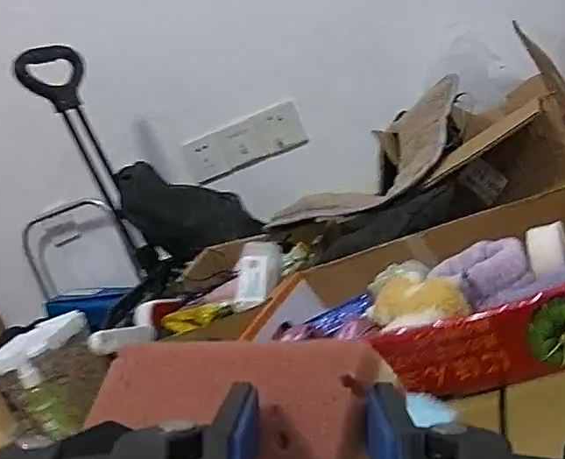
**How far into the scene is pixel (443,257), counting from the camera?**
approximately 670 mm

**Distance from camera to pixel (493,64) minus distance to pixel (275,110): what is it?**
approximately -209 mm

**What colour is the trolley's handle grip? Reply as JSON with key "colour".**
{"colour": "black"}

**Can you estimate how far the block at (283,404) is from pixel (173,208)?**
approximately 999 mm

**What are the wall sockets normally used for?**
They are used to plug in electrical devices for power.

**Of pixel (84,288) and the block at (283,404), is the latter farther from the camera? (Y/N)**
N

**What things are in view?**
In view are a reddish block by gripper fingers, cardboard boxes, a red box holding soft fluffy items, a folding trolley, a black bag, a white bottle, a clear container and wall sockets.

